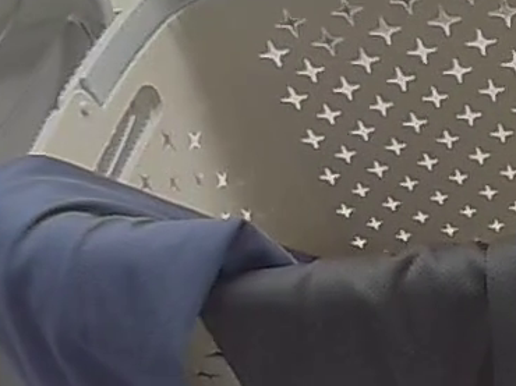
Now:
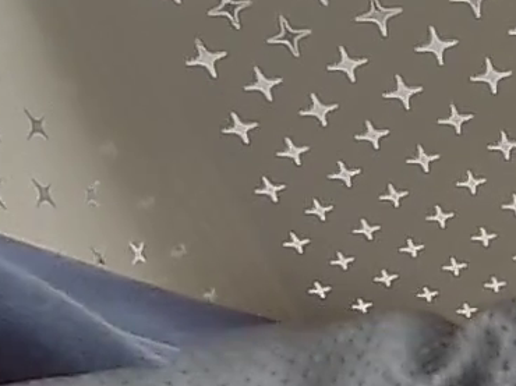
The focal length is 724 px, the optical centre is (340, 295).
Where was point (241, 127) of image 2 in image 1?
[314, 138]
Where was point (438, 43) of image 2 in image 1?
[437, 96]
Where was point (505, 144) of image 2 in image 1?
[479, 154]
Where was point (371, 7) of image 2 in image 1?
[397, 75]
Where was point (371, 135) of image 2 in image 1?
[395, 146]
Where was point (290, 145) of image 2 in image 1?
[344, 150]
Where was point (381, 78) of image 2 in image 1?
[402, 114]
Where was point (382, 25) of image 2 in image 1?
[403, 85]
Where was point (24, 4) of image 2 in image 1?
[188, 68]
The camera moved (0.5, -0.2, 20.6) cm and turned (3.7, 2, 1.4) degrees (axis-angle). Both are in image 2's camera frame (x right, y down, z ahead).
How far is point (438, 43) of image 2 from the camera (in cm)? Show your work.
In image 1: (437, 96)
Lens distortion: too large to triangulate
Depth by eye ≈ 29.1 cm
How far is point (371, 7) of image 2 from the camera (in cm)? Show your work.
In image 1: (397, 75)
Lens distortion: too large to triangulate
Depth by eye ≈ 28.2 cm
